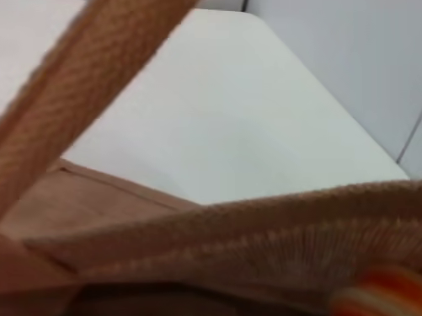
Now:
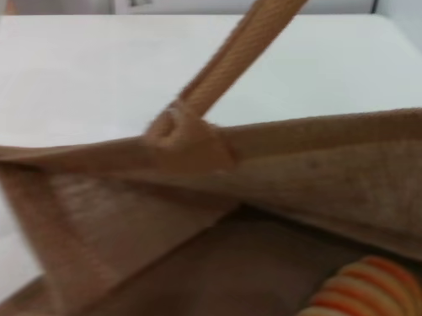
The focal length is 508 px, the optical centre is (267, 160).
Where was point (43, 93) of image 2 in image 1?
out of view
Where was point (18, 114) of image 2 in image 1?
out of view
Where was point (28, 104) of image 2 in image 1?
out of view
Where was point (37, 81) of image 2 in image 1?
out of view
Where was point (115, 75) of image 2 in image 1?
out of view
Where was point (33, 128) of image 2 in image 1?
out of view
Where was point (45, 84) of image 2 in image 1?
out of view
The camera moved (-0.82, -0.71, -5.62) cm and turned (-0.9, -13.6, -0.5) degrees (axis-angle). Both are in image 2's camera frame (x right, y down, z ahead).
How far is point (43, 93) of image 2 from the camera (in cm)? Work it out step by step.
Same point in image 1: out of view, so can't triangulate
Estimated depth ~ 53.0 cm
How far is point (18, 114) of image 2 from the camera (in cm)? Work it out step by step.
Same point in image 1: out of view, so can't triangulate
Estimated depth ~ 49.7 cm
